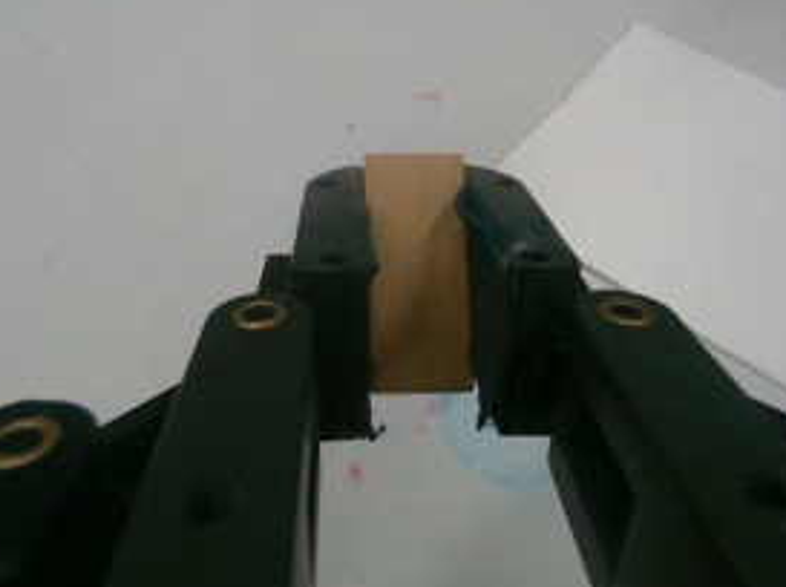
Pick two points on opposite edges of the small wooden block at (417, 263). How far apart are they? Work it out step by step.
True span ≈ 3.8 cm
Endpoints: (414, 155), (422, 391)
Apparent span = sqrt((422 - 414)^2 + (391 - 155)^2) = 236 px
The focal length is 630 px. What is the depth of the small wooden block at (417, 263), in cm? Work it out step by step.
Depth = focal length * true span / apparent span = 630 * 3.8 / 236 = 10.1 cm
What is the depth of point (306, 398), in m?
0.065
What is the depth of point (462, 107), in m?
0.238
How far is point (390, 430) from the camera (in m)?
0.189
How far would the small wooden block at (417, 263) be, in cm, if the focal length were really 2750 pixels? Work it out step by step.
Depth = focal length * true span / apparent span = 2750 * 3.8 / 236 = 44.3 cm
